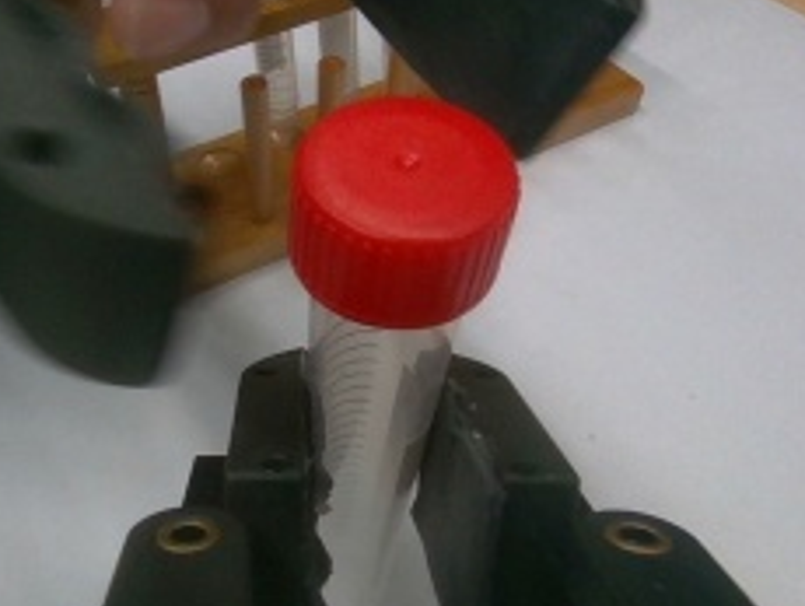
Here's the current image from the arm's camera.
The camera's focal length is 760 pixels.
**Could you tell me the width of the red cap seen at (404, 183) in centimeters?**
Somewhere near 1.6 cm.

